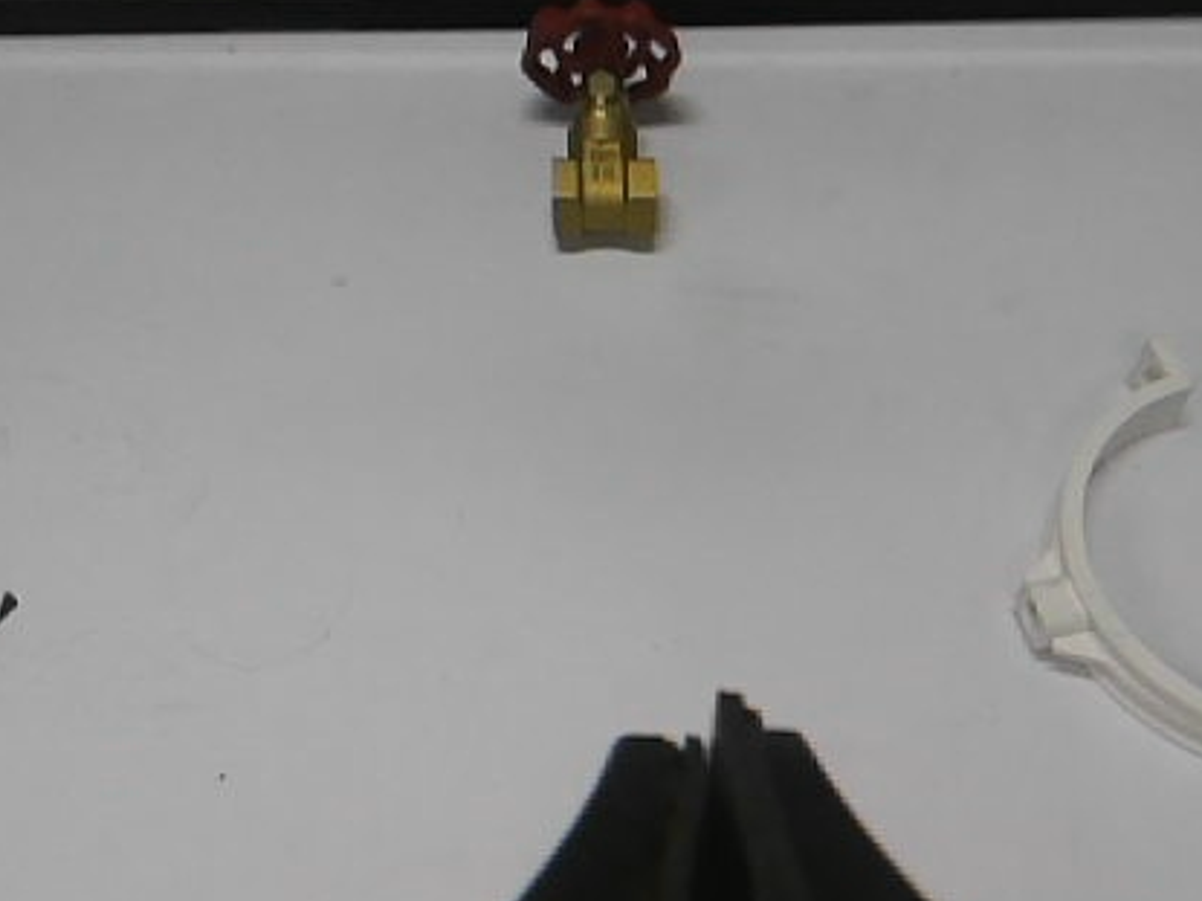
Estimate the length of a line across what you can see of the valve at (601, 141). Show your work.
Actual size ≈ 7.5 cm
Endpoints: (601, 1), (601, 241)
Size in pixels = 241 - 1 = 240 px
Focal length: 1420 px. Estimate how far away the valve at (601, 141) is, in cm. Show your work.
Depth = focal length · actual size / size in pixels = 1420 · 7.5 / 240 = 44.4 cm
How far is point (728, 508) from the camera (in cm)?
41.1
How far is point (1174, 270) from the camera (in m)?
0.468
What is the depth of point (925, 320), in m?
0.452
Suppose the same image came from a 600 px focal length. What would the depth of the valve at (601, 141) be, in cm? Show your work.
Depth = focal length · actual size / size in pixels = 600 · 7.5 / 240 = 18.8 cm
